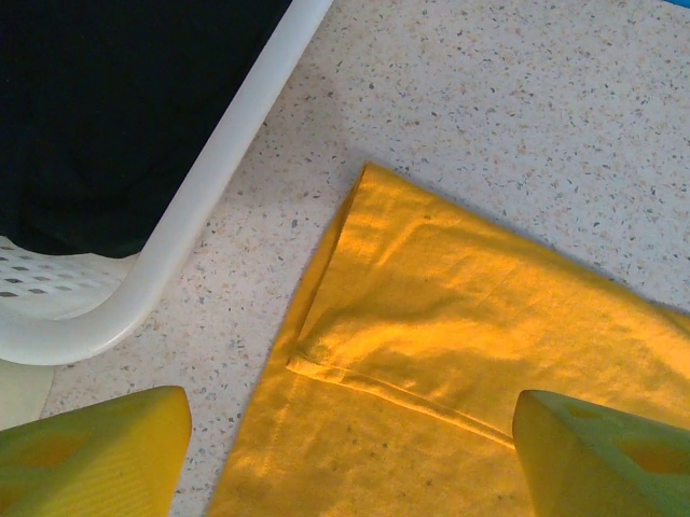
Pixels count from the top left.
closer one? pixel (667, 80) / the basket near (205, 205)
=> basket near (205, 205)
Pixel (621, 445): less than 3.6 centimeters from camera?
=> Nope.
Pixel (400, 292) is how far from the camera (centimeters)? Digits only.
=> 23.7
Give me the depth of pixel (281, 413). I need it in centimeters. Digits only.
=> 22.6
